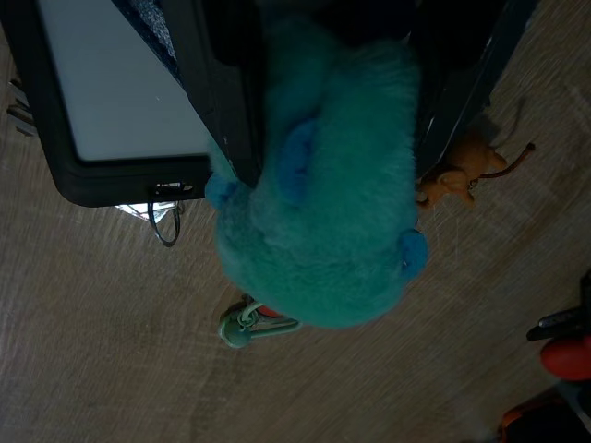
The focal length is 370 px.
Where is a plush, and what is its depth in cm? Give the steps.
Pixel: (320, 244)
Edges: (308, 20), (321, 326)
Apparent size = sqrt((321 - 308)^2 + (326 - 20)^2) = 306 px
Physical size ≈ 7.6 cm
Depth = focal length * physical size / apparent size = 370 * 7.6 / 306 = 9.2 cm
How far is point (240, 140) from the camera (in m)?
0.076
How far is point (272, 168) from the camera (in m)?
0.082
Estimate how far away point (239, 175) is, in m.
0.087
